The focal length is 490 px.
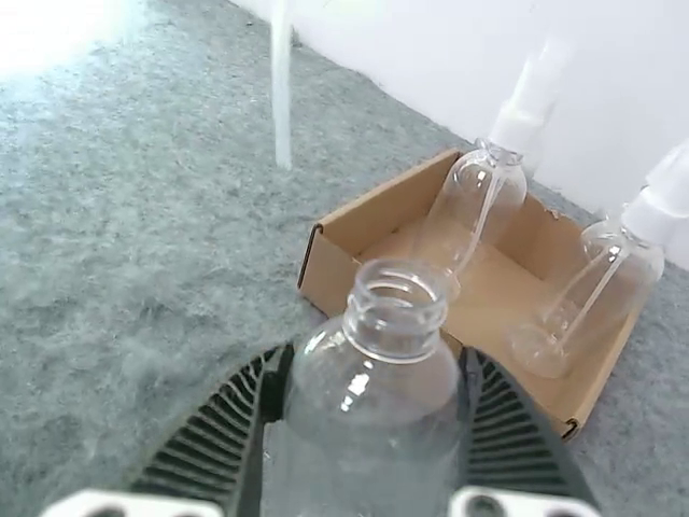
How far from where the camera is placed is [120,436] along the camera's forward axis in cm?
20.9

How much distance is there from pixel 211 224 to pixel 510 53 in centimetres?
27.9

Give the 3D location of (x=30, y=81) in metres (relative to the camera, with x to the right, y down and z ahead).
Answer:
(-0.234, -0.132, 0.369)

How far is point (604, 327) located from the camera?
255mm

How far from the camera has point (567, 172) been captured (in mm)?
419

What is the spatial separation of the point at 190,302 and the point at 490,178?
0.554 feet

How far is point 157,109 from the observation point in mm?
378

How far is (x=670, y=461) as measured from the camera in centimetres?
26.1

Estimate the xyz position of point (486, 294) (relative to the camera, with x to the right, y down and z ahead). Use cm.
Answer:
(9.3, 2.5, 31.3)

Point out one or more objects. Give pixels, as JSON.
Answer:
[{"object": "clear plastic bottle", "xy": [371, 409]}]

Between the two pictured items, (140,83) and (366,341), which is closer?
(366,341)

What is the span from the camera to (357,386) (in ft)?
0.367

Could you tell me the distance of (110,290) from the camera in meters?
0.257

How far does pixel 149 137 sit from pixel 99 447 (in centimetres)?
22.4

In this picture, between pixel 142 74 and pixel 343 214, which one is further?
pixel 142 74

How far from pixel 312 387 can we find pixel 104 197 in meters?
0.241

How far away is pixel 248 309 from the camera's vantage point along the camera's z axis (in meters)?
0.265

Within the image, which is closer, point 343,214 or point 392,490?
point 392,490
